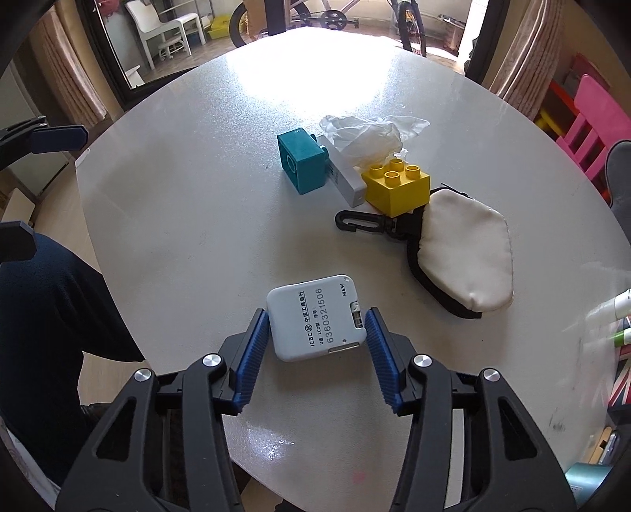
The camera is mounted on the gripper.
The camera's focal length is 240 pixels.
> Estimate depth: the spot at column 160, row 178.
17.5 centimetres
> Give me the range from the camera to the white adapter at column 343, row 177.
14.4 centimetres
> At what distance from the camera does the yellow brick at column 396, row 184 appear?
12.6 centimetres
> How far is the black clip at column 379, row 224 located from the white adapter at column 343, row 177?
3.6 centimetres
